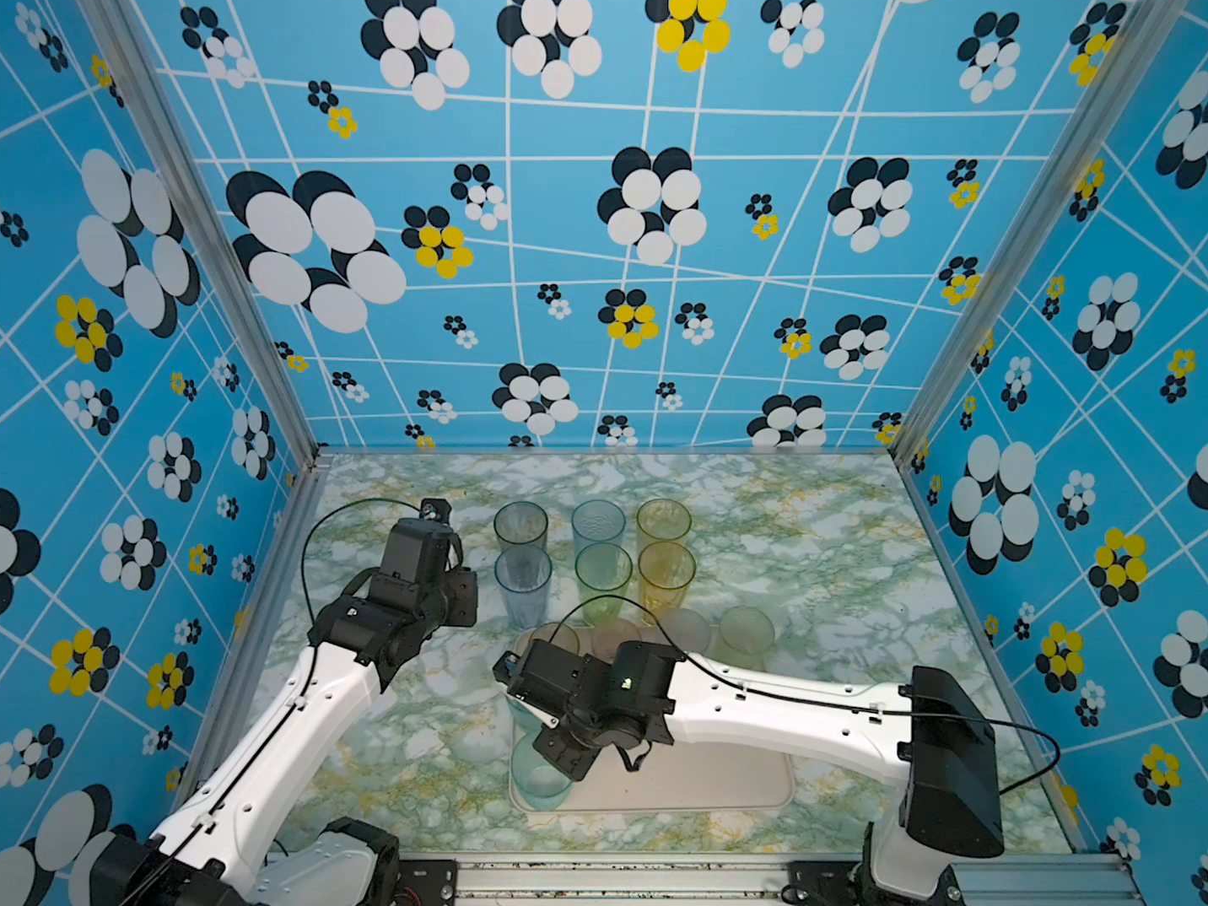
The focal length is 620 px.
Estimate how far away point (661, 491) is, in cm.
117.0
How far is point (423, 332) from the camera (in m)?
1.073
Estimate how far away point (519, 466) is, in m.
1.214
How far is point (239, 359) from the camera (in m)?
1.040
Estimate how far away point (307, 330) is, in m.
1.064
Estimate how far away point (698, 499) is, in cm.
115.8
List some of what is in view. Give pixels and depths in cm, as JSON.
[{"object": "tall frosted blue tumbler", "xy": [592, 520], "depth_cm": 100.2}]
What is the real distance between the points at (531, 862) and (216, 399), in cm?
83.2
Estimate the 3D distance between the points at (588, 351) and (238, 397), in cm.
59.9
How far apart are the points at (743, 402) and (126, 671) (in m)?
1.060
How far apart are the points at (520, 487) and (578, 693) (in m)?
0.644
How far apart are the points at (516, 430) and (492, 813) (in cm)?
69.9
